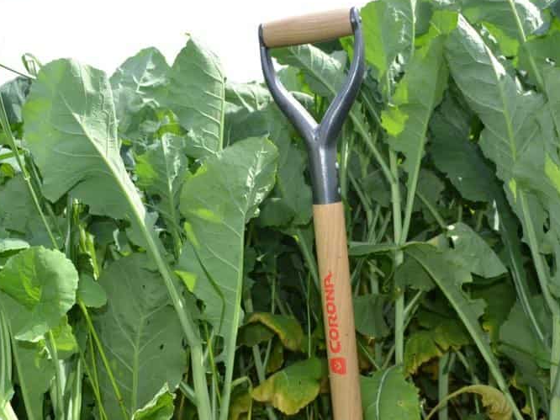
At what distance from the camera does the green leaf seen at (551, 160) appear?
1.74 m

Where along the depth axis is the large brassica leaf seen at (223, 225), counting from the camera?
1.78 m

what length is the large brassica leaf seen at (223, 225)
0.23 m

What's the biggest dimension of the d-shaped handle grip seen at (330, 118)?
0.24 m

